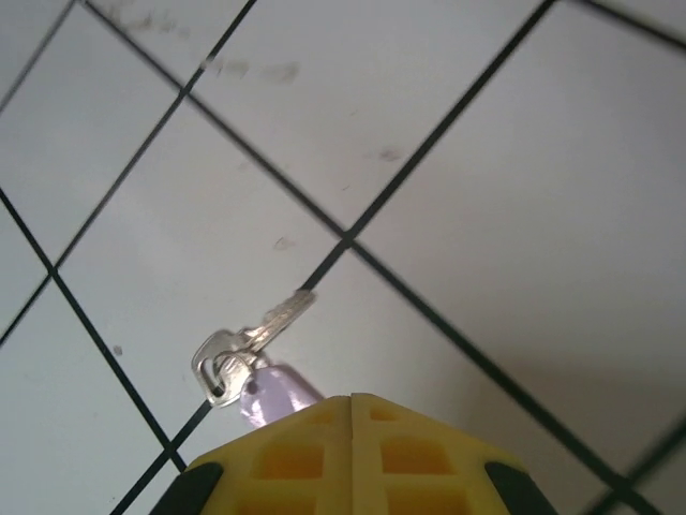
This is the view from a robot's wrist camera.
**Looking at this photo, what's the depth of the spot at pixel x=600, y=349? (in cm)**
11.0

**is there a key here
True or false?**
true

